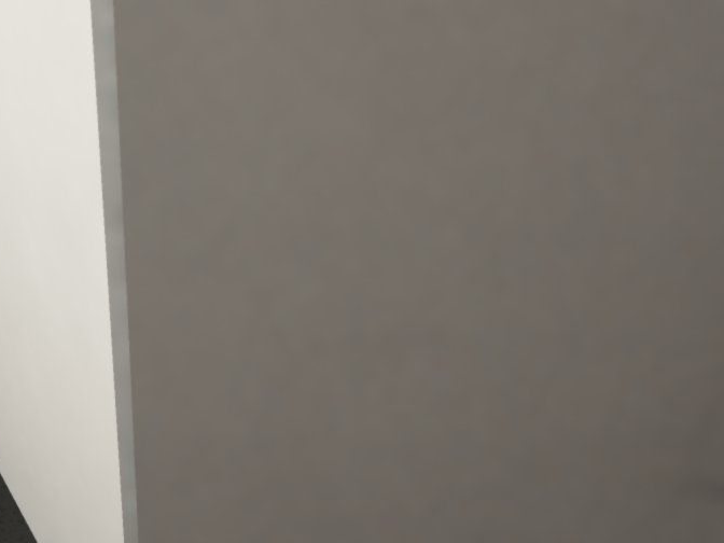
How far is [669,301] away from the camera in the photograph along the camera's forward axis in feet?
1.14

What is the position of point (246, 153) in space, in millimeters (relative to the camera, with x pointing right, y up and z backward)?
(-35, 35, -301)

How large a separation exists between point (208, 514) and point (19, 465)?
0.760ft

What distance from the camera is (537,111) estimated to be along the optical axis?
296 mm

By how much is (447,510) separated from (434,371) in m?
0.08

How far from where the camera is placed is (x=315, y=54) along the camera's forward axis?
0.28 metres

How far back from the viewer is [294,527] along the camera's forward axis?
1.388 ft

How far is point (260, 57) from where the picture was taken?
0.28 metres

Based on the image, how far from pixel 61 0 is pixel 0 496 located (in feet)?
1.47

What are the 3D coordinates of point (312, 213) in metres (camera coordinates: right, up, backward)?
(-0.015, 0.018, -0.316)

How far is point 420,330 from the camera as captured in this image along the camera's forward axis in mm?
351

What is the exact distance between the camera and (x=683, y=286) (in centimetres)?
34.3

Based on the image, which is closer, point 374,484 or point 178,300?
point 178,300

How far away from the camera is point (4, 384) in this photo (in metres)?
0.56

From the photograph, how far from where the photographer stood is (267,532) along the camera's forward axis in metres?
0.42

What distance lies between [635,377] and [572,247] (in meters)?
0.07

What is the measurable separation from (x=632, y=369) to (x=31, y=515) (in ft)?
1.34

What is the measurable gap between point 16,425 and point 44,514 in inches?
2.24

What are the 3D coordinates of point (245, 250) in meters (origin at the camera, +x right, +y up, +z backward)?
(-0.038, 0.007, -0.325)
